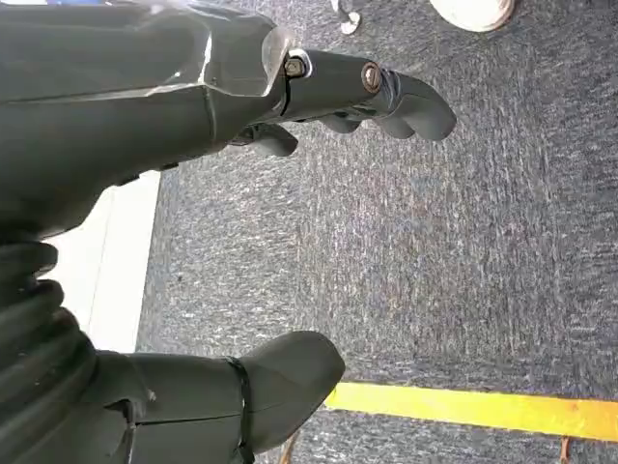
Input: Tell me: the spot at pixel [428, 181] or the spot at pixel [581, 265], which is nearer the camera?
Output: spot at pixel [581, 265]
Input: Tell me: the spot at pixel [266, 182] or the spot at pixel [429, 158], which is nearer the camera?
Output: spot at pixel [429, 158]
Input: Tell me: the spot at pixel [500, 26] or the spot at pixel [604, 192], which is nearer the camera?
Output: spot at pixel [604, 192]
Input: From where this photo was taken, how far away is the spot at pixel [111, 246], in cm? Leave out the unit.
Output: 111.6
